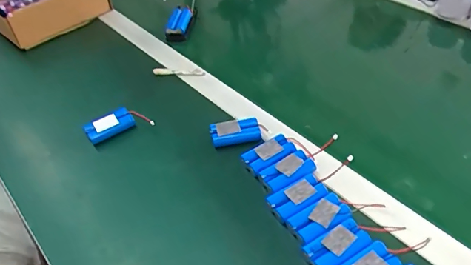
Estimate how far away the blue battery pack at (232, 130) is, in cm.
56.6
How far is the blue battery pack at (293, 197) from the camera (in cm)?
48.1
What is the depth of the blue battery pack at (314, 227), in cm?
45.9
